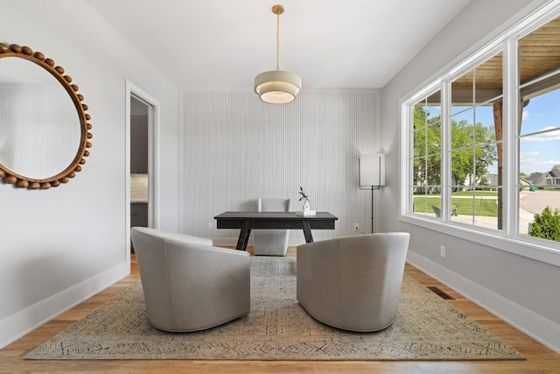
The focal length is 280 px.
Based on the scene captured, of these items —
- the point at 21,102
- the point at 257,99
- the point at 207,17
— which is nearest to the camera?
the point at 21,102

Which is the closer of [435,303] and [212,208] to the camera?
[435,303]

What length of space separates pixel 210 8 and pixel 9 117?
178 cm

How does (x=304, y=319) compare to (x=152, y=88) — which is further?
(x=152, y=88)

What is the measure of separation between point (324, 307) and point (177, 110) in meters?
3.92

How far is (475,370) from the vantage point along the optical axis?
58.7 inches

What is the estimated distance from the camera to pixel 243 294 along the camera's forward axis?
1989mm

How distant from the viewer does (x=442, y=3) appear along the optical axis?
8.14 feet

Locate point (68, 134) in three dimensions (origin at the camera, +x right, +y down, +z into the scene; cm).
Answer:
(-170, -42, 226)

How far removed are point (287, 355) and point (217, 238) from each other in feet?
10.7

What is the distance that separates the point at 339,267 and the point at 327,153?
3126mm

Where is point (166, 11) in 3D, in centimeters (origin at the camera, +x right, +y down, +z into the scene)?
(-105, -162, 260)

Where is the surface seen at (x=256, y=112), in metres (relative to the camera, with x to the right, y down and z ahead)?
(-0.38, -1.23, 4.66)

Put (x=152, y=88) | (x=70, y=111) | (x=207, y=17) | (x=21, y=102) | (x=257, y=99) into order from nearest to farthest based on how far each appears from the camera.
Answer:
(x=21, y=102)
(x=70, y=111)
(x=207, y=17)
(x=152, y=88)
(x=257, y=99)

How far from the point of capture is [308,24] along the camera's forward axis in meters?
2.79

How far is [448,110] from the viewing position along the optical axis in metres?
2.99

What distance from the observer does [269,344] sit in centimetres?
170

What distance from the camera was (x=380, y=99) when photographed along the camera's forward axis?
4.66 m

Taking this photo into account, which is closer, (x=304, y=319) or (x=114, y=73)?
(x=304, y=319)

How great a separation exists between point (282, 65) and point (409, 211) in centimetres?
261

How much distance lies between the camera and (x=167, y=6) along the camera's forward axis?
2523 mm

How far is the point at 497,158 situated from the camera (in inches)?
91.0

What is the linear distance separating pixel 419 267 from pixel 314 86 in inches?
119
